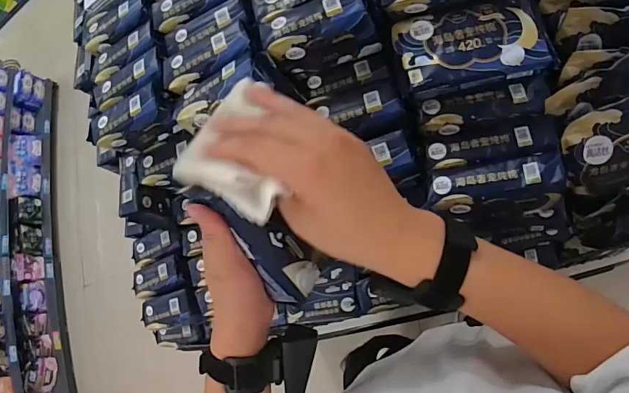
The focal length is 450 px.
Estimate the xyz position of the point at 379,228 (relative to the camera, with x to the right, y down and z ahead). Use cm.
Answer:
(4.3, 2.1, 29.1)

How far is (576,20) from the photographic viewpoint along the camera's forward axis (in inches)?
17.57

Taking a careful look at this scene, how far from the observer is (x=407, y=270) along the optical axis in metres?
0.298

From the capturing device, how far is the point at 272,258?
1.112 ft

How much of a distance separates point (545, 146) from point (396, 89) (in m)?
0.188

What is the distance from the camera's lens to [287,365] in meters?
0.375

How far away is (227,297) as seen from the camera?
0.337 meters

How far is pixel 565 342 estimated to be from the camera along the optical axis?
28.7cm

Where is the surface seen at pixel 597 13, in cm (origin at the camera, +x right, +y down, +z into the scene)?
(34.8, -24.5, 44.5)

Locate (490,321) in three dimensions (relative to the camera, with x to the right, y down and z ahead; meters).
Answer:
(0.128, 0.085, 0.296)

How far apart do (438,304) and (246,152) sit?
0.546ft

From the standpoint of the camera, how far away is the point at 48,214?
2.382 metres

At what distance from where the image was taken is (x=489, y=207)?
19.75 inches

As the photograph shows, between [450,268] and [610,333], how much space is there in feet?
0.487

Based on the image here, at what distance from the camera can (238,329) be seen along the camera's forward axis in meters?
0.346
